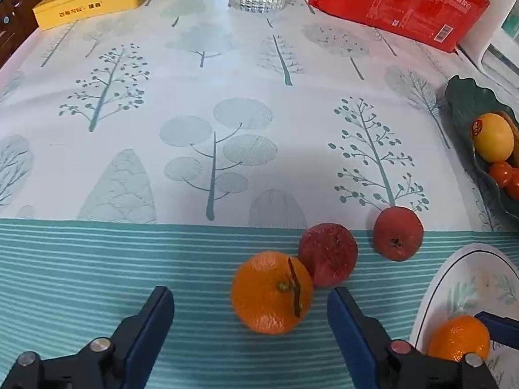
Prompt: In terms of width, is the small orange fruit located at <271, 288> smaller than 7 cm? Return JSON.
Response: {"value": true}

Prompt: Horizontal position check: is the dark green leaf-shaped dish located at <466, 100> right or left of the small orange fruit located at <271, 288> in the image? Return JSON.
Response: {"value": "right"}

Prompt: Using the wrist camera's axes, express the position of the dark green leaf-shaped dish located at <466, 100> relative to the stem located at <210, 198> as left/right, up/down and forward/back distances. Measure in cm. Use signs: + is right and up and forward. Return JSON.
Response: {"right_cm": 29.9, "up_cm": 13.9, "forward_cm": 6.8}

